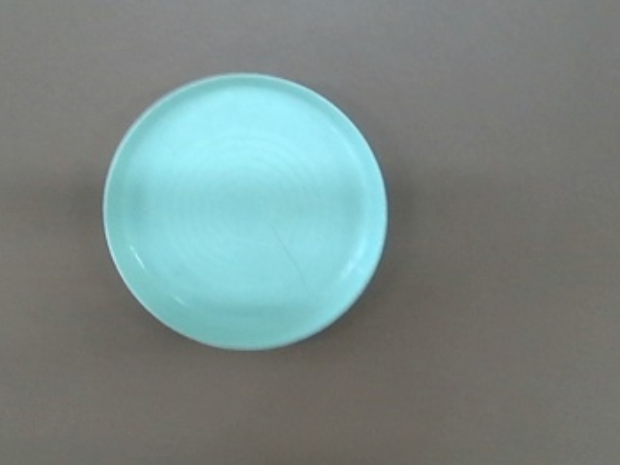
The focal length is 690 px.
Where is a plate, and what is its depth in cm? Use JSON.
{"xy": [247, 189], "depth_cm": 45.4}
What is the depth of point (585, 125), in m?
0.43
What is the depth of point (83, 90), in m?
0.44
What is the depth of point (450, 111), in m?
0.43
